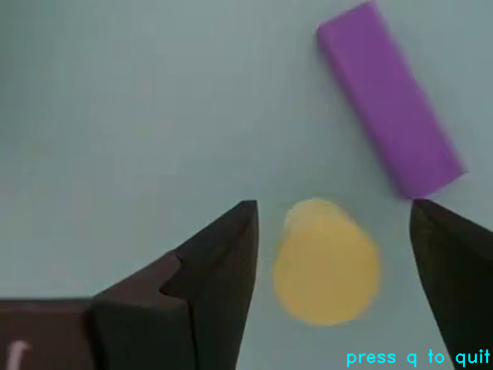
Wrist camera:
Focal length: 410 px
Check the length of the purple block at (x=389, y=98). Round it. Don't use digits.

Seven centimetres

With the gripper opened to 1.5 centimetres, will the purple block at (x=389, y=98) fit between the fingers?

No

